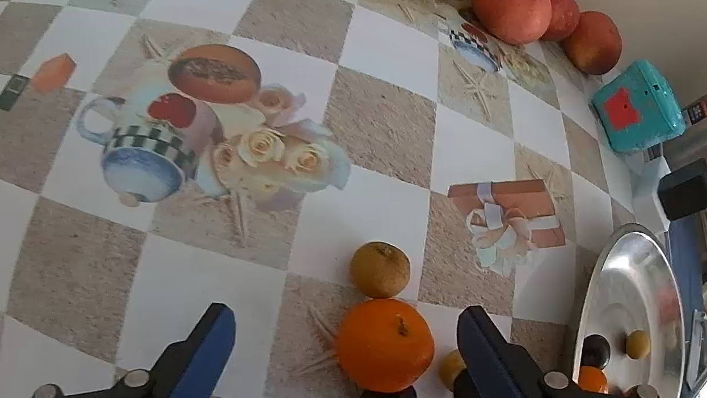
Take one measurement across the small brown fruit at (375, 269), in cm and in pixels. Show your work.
Real size ≈ 2.6 cm
Edge pixels: (349, 269), (409, 269)
Size in the image = 409 − 349 = 60 px
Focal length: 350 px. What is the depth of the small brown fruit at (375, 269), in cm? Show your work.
Distance from the camera = focal length × real size ÷ size in the image = 350 × 2.6 ÷ 60 = 15.2 cm
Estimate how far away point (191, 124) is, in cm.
15.9
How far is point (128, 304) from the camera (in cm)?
12.7
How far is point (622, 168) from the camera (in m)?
0.285
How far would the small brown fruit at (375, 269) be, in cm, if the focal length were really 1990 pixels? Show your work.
Distance from the camera = focal length × real size ÷ size in the image = 1990 × 2.6 ÷ 60 = 86.2 cm
